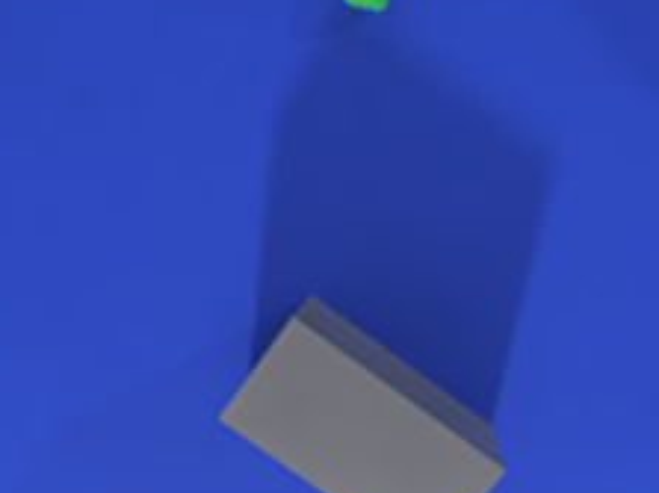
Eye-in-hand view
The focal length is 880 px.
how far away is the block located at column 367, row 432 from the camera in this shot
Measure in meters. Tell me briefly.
It's roughly 0.200 metres from the lens.
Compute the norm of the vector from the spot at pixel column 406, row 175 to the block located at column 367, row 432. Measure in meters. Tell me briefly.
Looks like 0.070 metres.
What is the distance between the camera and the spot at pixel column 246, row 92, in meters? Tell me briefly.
About 0.234 metres from the camera.
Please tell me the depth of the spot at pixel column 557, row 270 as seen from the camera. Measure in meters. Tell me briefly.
Roughly 0.230 metres.
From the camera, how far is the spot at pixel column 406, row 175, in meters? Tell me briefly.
0.232 metres or so.
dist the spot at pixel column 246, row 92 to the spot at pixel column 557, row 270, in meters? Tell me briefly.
About 0.093 metres.
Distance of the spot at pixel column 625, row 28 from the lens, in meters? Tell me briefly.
I'd say 0.224 metres.
